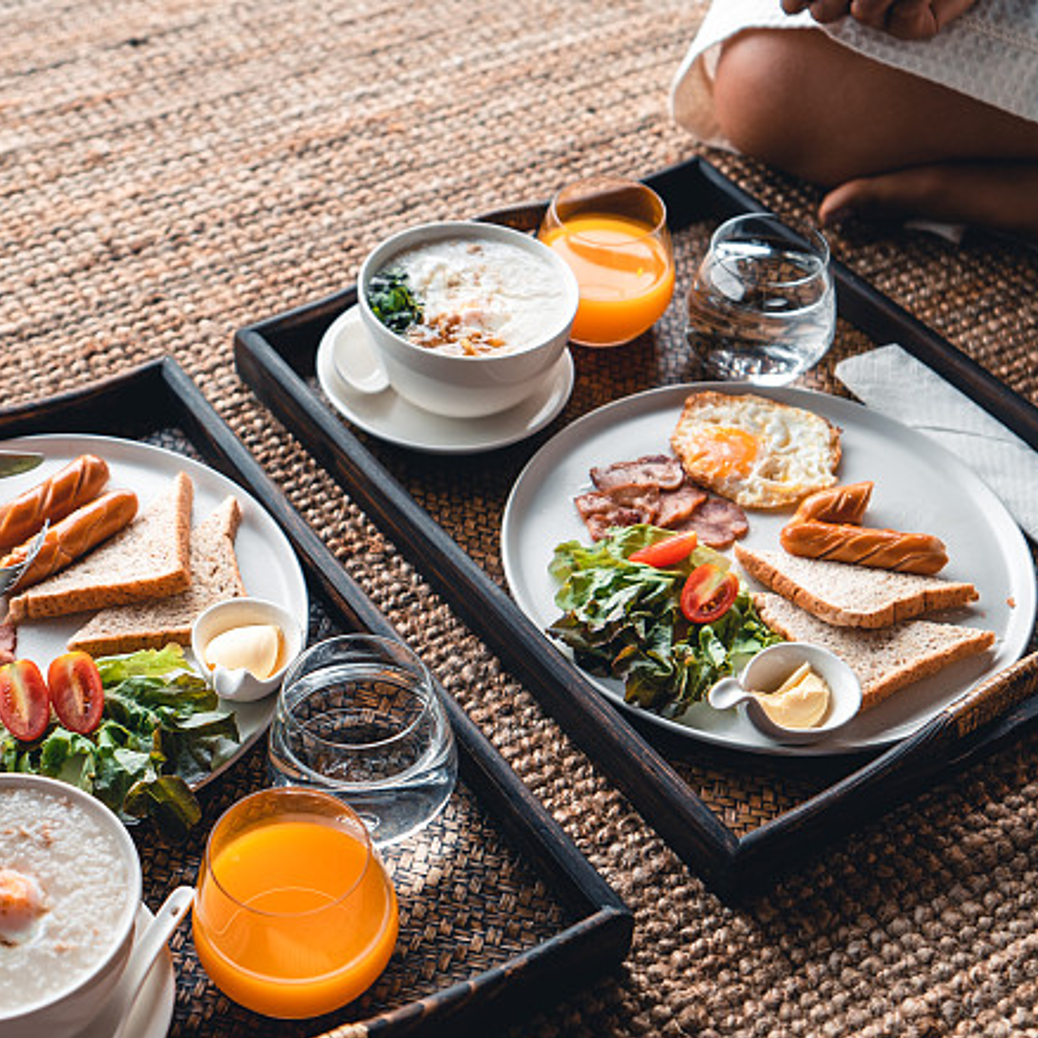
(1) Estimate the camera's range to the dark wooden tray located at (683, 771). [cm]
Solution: 92.0 centimetres or so.
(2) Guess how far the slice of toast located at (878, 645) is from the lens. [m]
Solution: 0.947 metres from the camera.
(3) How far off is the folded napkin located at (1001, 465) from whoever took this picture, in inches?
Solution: About 41.4 inches from the camera.
